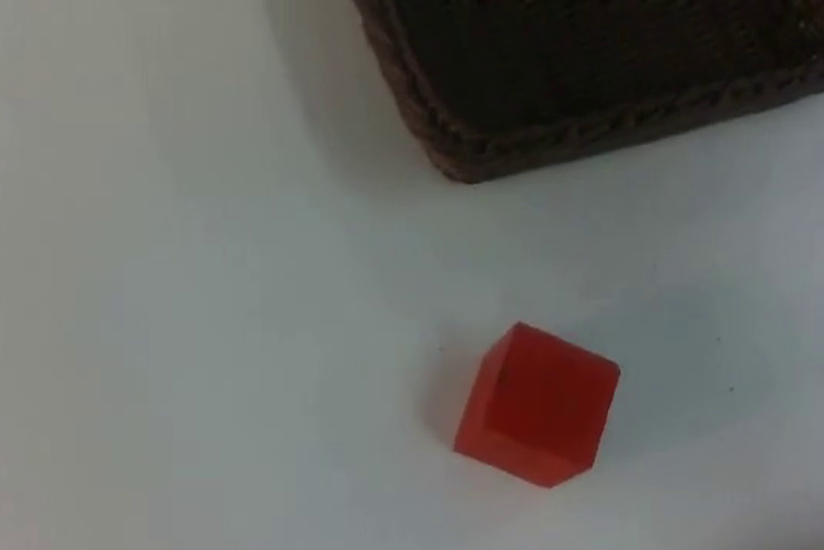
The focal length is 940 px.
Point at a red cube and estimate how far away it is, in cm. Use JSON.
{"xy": [533, 420], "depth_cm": 38.3}
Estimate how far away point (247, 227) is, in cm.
43.8
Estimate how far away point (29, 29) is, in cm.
44.8
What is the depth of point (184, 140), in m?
0.445
